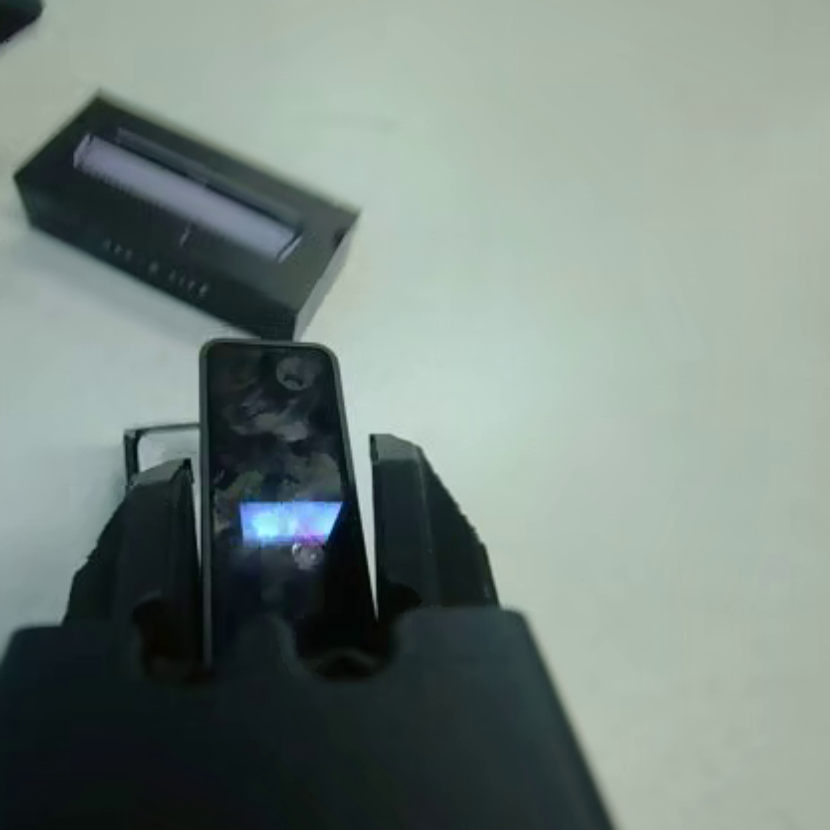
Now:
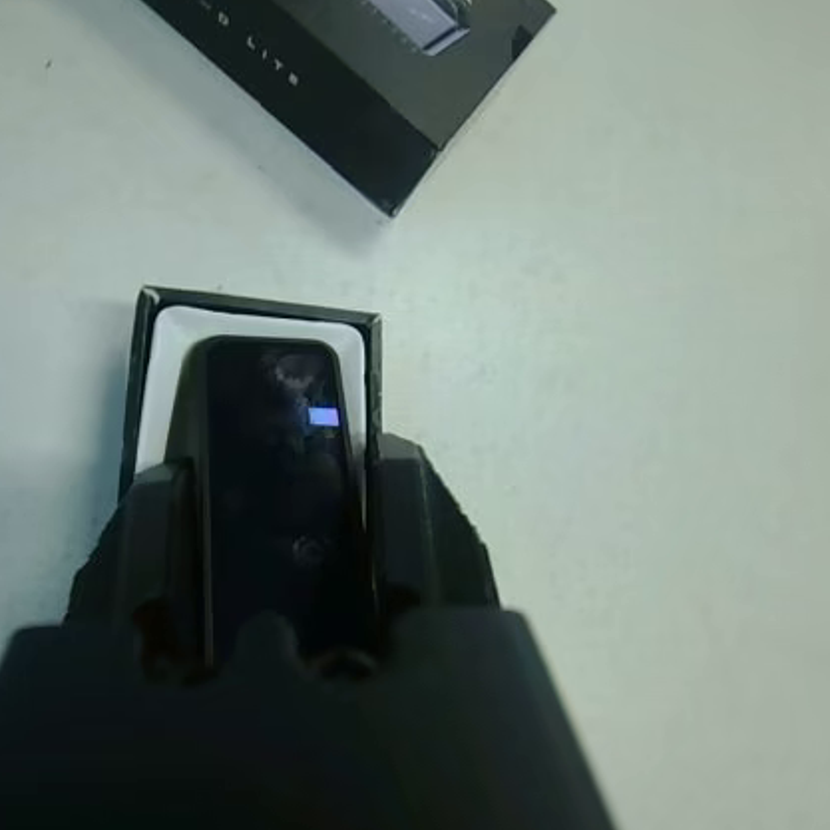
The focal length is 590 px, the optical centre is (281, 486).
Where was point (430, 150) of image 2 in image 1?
[292, 314]
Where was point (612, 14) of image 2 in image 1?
[419, 191]
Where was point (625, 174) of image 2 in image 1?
[452, 289]
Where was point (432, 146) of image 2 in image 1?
[292, 311]
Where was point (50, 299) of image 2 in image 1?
[70, 454]
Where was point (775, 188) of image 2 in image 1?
[572, 269]
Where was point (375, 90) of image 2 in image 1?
[252, 286]
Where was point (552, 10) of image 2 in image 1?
[358, 210]
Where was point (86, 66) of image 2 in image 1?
[74, 309]
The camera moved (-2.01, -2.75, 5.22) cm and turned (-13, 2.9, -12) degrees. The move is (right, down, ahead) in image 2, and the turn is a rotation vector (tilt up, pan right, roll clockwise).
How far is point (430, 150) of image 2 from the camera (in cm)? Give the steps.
Match in image 1: (292, 314)
Lens distortion: small
With the camera's turn undone = (292, 314) rotated by (13, -2.9, 12) degrees = (316, 161)
Disparity in x = 316 − 430 = -114 px
Pixels from centre = 316 − 281 = 35 px
Depth = (focal length × move right − pixels from centre × move ahead) / disparity = (590 × (-2.01) − 35 × 5.22) / (-114) = (-1185.9 − 182.7) / (-114) = -1368.6 / (-114) = 12.0 cm
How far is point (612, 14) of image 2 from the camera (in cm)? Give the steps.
Match in image 1: (419, 191)
Lens distortion: too large to triangulate
Estimated depth ≈ 17.2 cm
